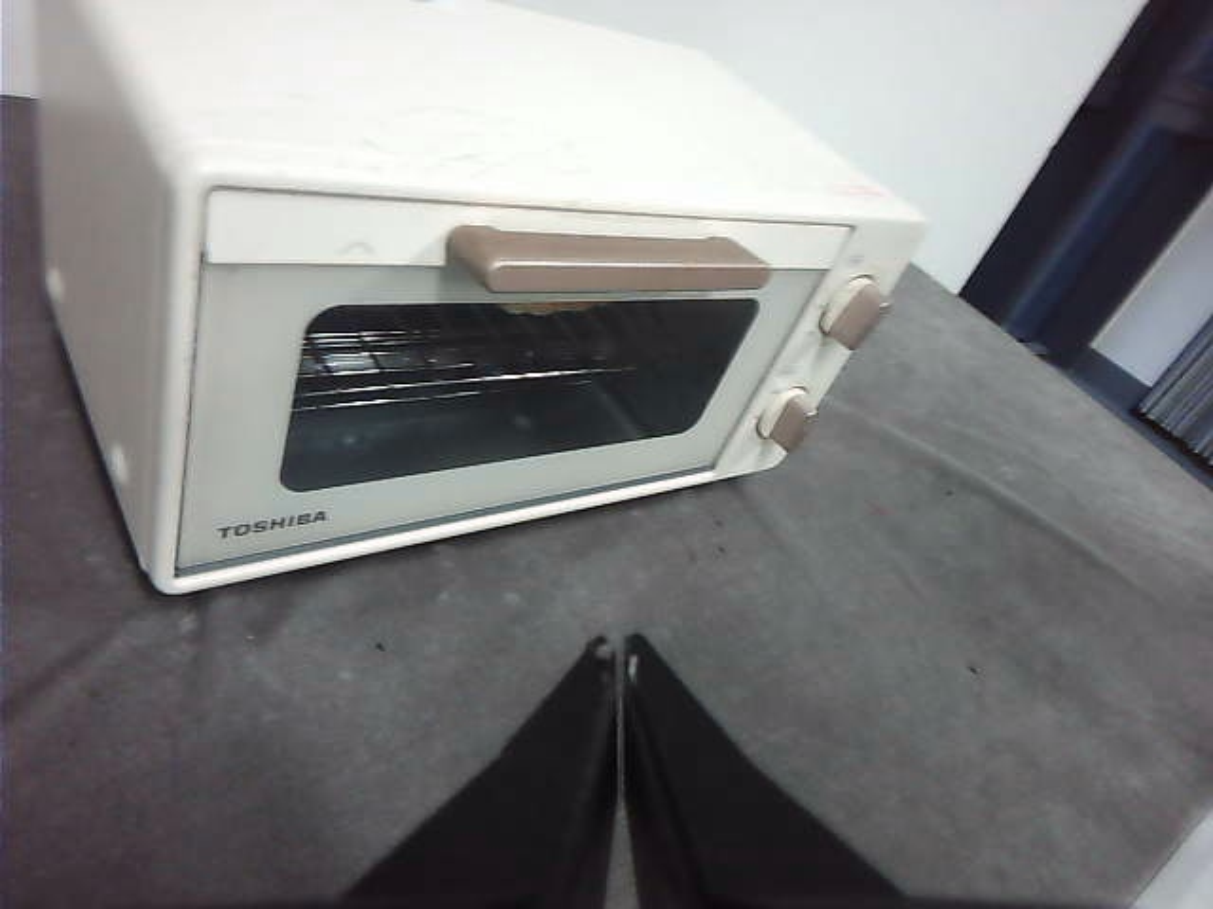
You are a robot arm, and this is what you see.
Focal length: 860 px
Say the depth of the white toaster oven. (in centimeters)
approx. 27.2 cm
